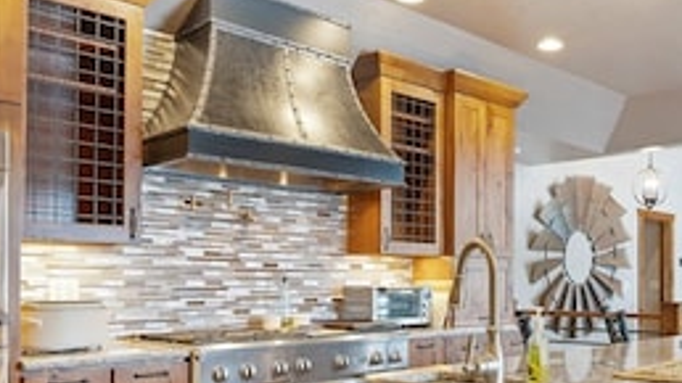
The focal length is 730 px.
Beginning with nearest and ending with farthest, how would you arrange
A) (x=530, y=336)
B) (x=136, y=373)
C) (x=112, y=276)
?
(x=530, y=336) < (x=136, y=373) < (x=112, y=276)

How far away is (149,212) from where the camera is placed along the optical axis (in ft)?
11.8

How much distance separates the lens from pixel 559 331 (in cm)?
721

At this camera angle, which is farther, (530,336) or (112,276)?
(112,276)

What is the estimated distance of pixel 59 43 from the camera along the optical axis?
3.20m

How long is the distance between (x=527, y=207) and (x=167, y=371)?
4.72 meters

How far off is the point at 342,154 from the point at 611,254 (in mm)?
5124

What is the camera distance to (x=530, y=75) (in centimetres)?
467

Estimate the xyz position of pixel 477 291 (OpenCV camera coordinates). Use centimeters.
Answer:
(83, 61, 435)

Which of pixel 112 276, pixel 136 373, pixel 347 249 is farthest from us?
pixel 347 249

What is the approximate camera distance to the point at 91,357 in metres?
2.79

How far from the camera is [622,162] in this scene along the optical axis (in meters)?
7.96

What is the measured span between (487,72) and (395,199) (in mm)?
1093

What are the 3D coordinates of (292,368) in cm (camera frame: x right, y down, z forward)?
(-19, 76, 322)

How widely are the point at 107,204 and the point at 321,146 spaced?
0.90 meters

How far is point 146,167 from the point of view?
3393 mm

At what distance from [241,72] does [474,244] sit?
2.00 meters

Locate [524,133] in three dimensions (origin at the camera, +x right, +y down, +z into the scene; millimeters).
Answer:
(1342, -427, 5226)

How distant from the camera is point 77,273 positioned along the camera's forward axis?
133 inches

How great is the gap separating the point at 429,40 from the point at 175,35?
51.0 inches

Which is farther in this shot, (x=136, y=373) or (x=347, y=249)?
(x=347, y=249)

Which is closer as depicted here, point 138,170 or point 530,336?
point 530,336

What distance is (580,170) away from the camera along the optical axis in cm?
746
